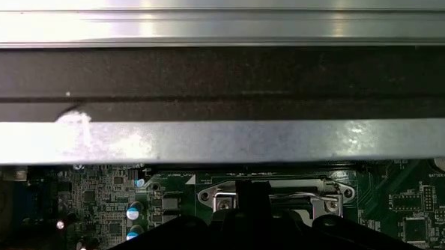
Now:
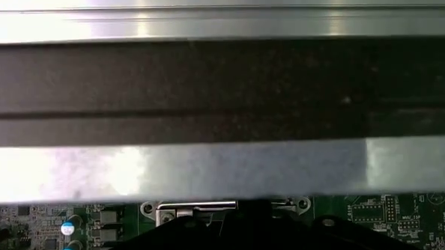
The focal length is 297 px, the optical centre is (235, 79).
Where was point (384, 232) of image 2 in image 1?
[421, 220]
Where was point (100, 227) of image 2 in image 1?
[160, 213]
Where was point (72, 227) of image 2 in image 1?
[137, 213]
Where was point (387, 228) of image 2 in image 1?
[425, 216]
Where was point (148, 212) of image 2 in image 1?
[205, 200]
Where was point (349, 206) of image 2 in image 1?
[390, 196]
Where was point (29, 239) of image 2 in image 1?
[94, 223]
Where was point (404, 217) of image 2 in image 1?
[440, 206]
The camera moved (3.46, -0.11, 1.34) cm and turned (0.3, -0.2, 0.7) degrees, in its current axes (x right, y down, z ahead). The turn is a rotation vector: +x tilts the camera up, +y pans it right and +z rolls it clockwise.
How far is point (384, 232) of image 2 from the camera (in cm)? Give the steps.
Match in image 1: (421, 220)
Lens distortion: small
With the camera's turn undone = (421, 220) rotated by (-0.3, 0.2, -0.7) degrees = (425, 220)
Shift in x = 425 − 384 = 41 px
Pixels from centre = 425 − 235 = 190 px
Depth = (focal length × move right − pixels from centre × move ahead) / shift = (297 × 3.46 − 190 × 1.34) / 41 = (1027.62 − 254.6) / 41 = 773.02 / 41 = 18.9 cm
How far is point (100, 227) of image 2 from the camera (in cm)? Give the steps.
Match in image 1: (160, 213)
Lens distortion: small
With the camera's turn undone = (160, 213) rotated by (-0.3, 0.2, -0.7) degrees = (163, 216)
Shift in x = 163 − 100 = 63 px
Pixels from centre = 163 − 235 = -72 px
Depth = (focal length × move right − pixels from centre × move ahead) / shift = (297 × 3.46 − (-72) × 1.34) / 63 = (1027.62 − (-96.48)) / 63 = 1124.1 / 63 = 17.8 cm
